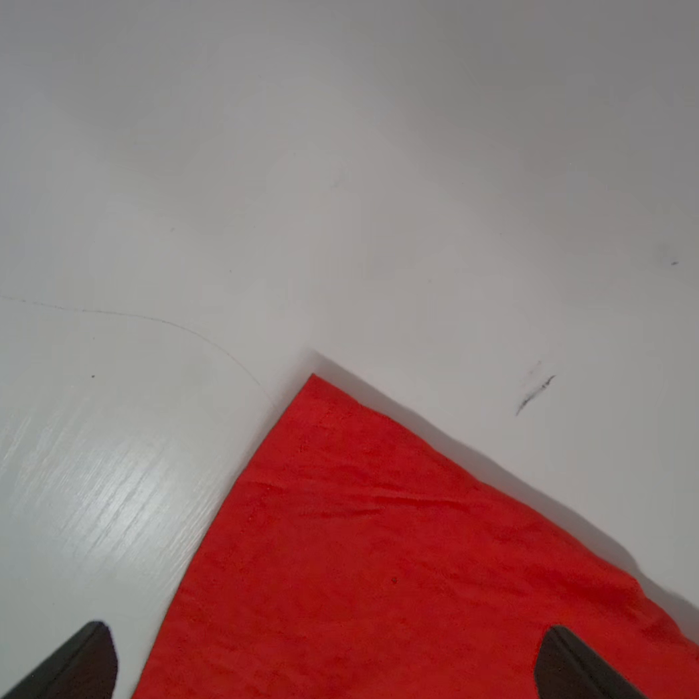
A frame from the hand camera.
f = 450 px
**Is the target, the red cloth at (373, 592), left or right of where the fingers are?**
I'm going with right.

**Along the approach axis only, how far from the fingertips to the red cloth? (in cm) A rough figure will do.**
About 7 cm.

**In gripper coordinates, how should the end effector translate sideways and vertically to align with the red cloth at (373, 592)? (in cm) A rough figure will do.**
It's 2 cm to the right and 6 cm down in the gripper's frame.

